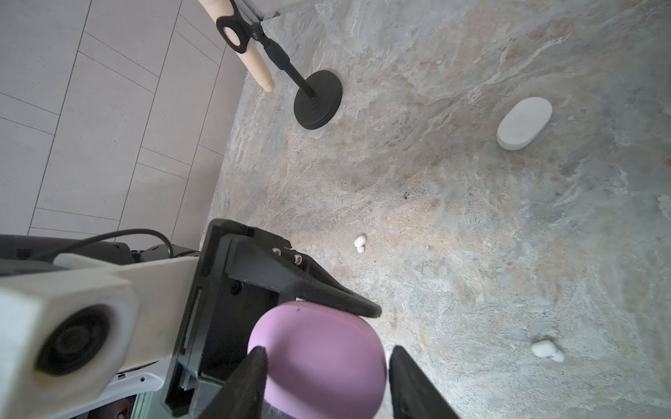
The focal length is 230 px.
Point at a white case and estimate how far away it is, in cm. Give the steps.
Pixel: (524, 123)
Opposite edges: (510, 111), (537, 135)
Apparent size = √((537 − 510)² + (135 − 111)²) = 36 px
Actual size ≈ 4.3 cm
Depth = focal length × actual size ÷ apparent size = 230 × 4.3 ÷ 36 = 27.5 cm
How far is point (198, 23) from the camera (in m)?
0.60
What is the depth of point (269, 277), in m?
0.12
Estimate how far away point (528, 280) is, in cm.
28.6
